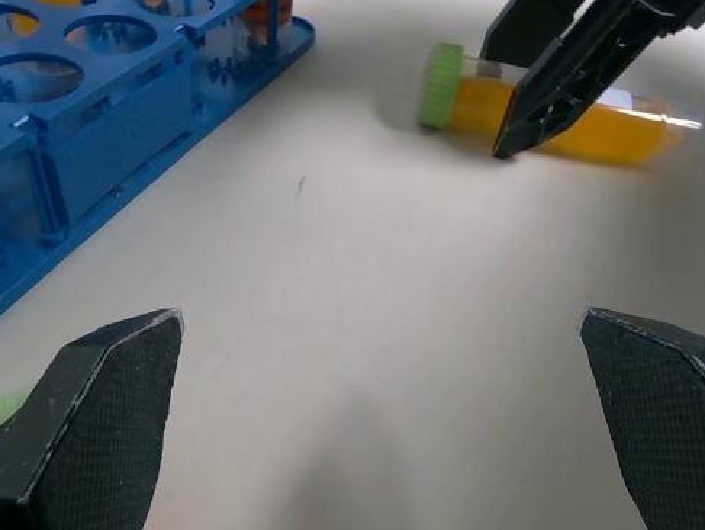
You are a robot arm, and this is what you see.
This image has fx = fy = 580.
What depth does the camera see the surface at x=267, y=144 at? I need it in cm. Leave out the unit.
22.7
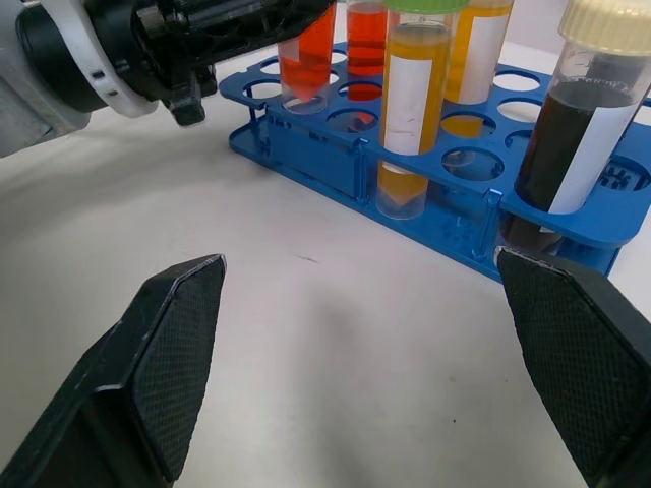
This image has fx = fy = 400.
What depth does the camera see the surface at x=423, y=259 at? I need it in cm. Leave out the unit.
20.1
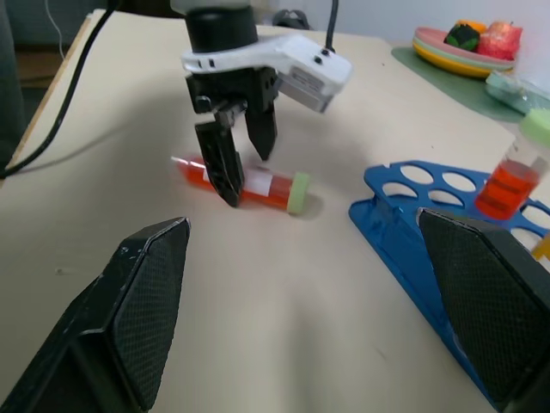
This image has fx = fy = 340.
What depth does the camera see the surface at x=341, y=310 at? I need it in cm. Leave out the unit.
21.8
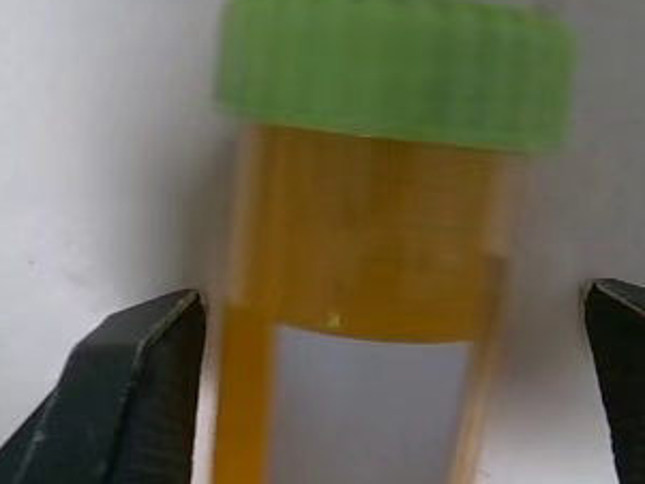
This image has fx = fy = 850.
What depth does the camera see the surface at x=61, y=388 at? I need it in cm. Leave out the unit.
7.2
